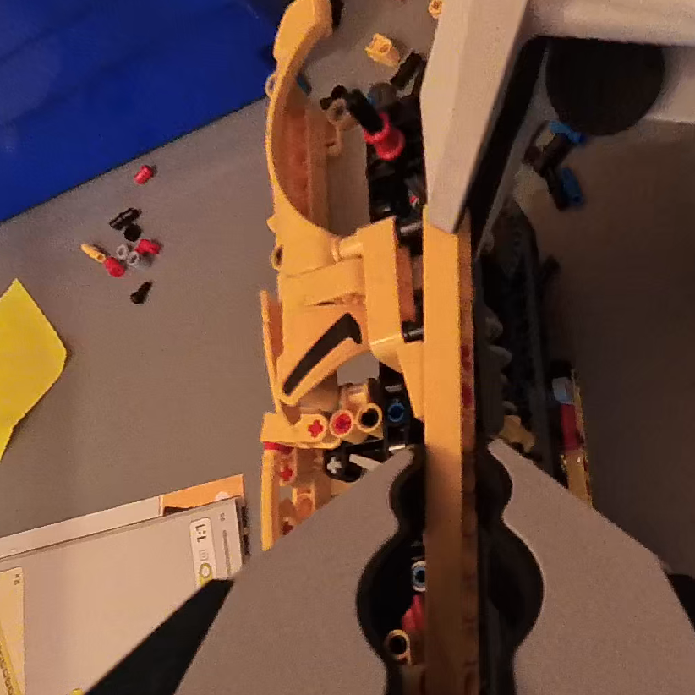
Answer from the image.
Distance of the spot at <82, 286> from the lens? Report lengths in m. 0.42 metres
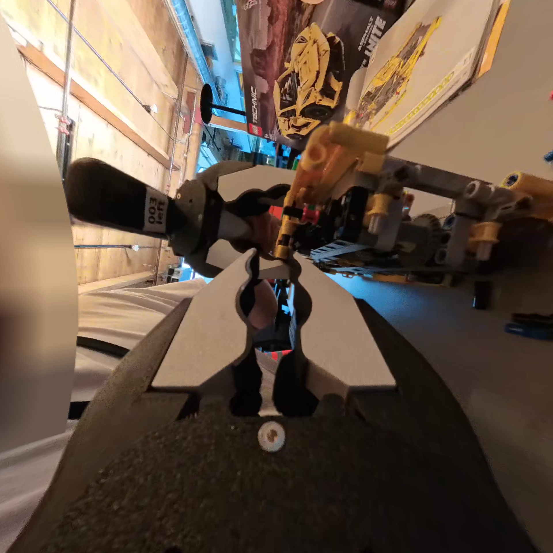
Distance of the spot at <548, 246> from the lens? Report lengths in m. 0.11 metres
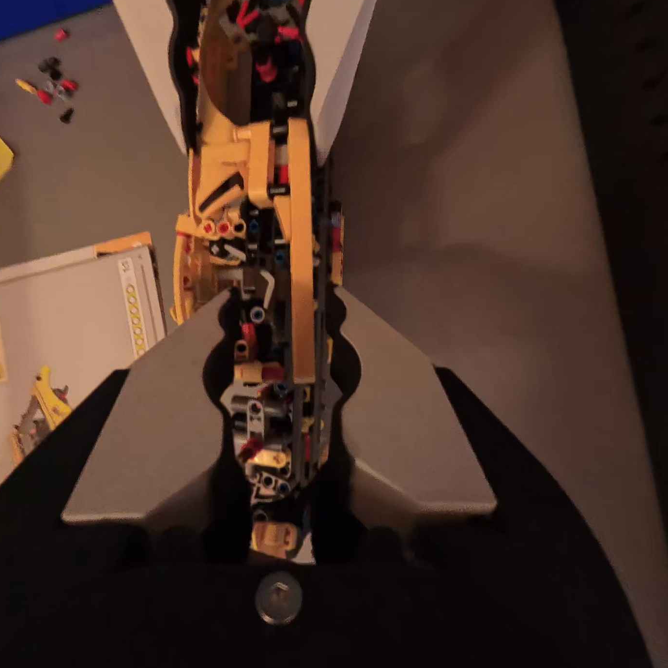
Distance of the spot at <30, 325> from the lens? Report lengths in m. 0.29 metres
